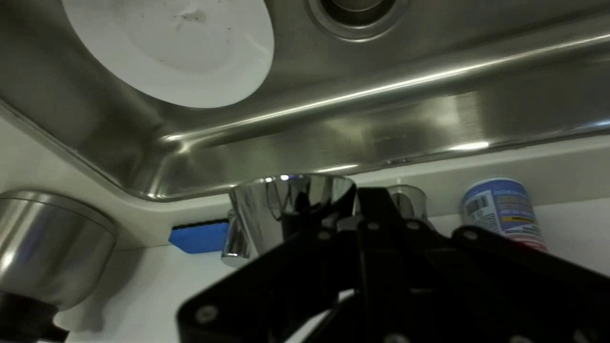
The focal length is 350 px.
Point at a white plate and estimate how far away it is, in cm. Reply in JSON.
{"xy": [185, 48], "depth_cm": 42.9}
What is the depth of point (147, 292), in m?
0.539
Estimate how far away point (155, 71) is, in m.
0.455
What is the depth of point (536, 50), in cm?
38.1
